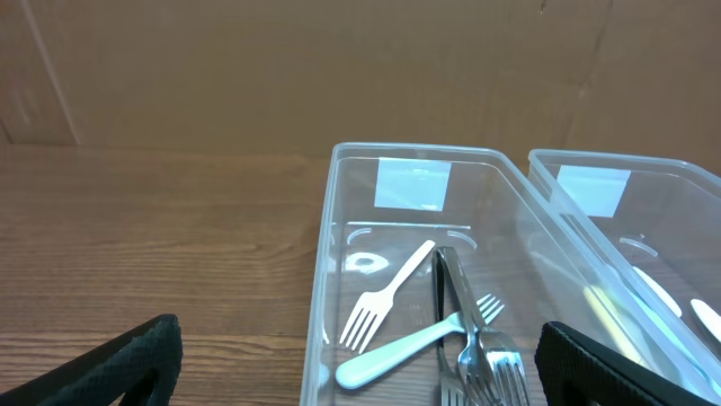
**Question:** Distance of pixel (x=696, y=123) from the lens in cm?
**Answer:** 60.4 centimeters

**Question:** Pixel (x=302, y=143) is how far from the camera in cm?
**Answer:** 60.4 centimeters

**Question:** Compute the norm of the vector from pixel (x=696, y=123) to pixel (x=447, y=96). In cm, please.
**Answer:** 42.7 centimeters

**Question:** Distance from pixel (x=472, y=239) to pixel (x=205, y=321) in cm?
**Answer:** 28.9 centimeters

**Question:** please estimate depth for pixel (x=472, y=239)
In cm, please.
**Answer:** 42.1 centimeters

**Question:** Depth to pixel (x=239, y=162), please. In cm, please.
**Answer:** 57.1 centimeters

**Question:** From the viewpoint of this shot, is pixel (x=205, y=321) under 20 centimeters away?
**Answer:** nope

